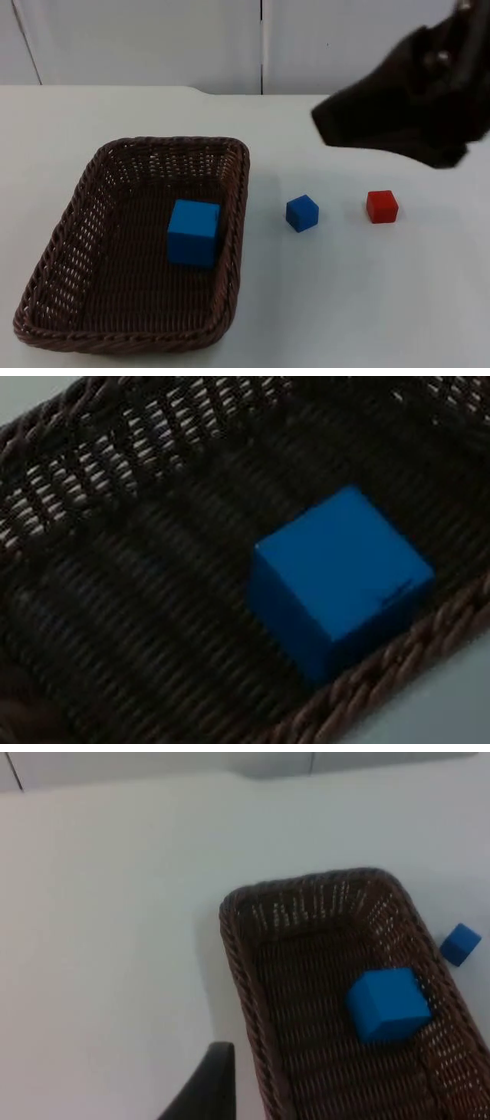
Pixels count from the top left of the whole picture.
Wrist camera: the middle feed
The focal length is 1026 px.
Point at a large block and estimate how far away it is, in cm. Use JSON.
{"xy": [340, 581], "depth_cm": 38.6}
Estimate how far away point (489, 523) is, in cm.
46.2
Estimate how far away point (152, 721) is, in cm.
41.8
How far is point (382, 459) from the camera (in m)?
0.486
